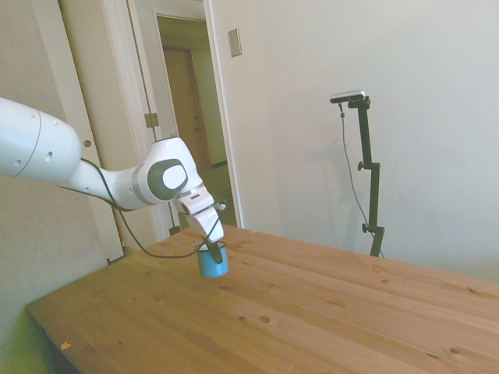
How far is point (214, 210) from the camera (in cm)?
71.2
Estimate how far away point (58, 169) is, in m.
0.48
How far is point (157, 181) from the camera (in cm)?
63.4
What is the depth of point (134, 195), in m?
0.66
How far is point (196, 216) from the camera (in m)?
0.70
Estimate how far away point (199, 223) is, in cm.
69.8
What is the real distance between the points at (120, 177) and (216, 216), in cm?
22.9
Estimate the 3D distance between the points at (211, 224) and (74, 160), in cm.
31.2
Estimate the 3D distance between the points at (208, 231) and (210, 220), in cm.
2.5
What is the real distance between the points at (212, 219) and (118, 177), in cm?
22.8
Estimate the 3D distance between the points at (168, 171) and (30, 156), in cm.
25.6
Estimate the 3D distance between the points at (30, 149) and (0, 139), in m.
0.04
